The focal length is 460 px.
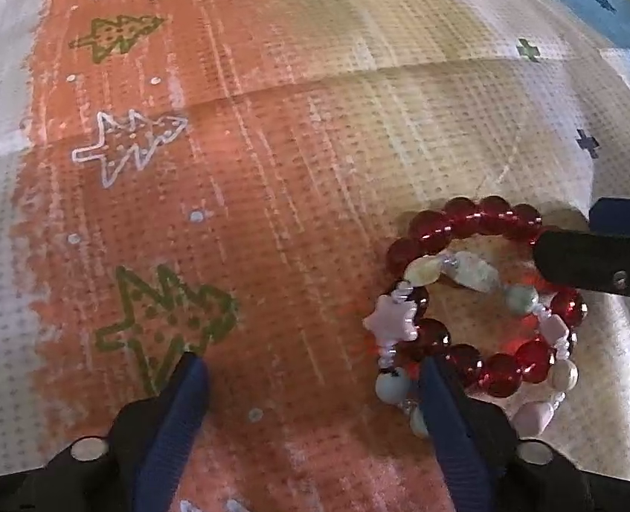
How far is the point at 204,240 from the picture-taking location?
13.3 centimetres

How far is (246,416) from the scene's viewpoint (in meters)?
0.112

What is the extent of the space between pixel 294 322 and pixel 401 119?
0.088m

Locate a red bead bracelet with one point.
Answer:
[480, 213]

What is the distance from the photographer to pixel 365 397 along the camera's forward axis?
119 mm

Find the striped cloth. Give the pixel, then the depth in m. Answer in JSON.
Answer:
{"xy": [228, 97], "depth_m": 0.160}

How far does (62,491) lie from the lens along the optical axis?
62 mm

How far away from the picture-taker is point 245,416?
4.42 inches

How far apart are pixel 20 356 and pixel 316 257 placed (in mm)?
92

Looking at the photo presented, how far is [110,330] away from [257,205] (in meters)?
0.058

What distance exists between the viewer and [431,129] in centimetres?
16.5

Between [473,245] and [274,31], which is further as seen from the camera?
[274,31]

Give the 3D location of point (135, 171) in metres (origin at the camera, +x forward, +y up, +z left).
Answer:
(0.141, 0.028, 0.059)

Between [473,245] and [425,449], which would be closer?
[425,449]

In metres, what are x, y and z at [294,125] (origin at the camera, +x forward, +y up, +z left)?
(0.157, 0.046, 0.007)

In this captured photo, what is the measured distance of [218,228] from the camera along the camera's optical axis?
13.5 cm

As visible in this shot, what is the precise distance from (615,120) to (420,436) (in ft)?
0.605

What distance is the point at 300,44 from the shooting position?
0.178 metres

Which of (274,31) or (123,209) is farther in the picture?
(274,31)
